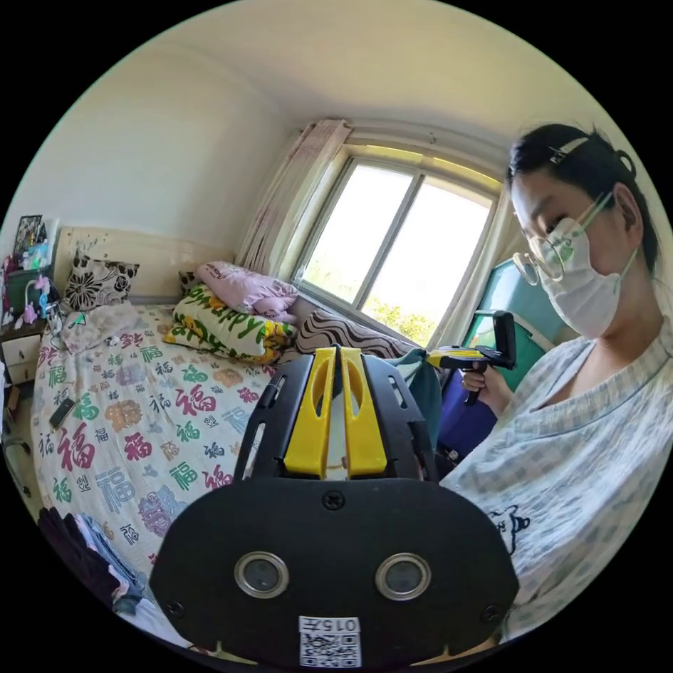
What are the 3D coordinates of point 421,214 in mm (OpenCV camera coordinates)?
(689, -994, 1377)

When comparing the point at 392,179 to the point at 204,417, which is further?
the point at 392,179

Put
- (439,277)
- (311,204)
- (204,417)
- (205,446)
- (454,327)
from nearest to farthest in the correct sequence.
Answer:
1. (205,446)
2. (204,417)
3. (454,327)
4. (439,277)
5. (311,204)

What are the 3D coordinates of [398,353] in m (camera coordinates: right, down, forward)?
(0.357, 0.097, 1.122)

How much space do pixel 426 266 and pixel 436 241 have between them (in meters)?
0.229

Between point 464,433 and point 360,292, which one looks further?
point 360,292

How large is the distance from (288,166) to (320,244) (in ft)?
2.910

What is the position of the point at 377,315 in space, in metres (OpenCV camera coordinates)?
(0.325, -0.163, 1.559)

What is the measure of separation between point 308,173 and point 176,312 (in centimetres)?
154.4

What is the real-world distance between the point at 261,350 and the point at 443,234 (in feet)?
5.127

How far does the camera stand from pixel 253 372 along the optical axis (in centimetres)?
122.3

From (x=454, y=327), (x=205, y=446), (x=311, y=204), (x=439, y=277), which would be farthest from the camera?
(x=311, y=204)

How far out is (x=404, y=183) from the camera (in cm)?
142.4

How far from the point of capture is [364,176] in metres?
1.578

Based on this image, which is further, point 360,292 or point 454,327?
point 360,292

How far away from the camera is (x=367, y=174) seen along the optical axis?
61.71 inches

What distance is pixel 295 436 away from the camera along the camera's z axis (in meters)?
0.069

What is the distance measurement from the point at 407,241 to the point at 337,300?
75.3cm

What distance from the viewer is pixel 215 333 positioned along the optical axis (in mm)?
1159

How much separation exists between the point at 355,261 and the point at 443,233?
2.476ft

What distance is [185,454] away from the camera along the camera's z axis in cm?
53.5

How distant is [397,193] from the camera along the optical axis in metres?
1.455

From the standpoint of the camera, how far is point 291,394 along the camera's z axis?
86mm
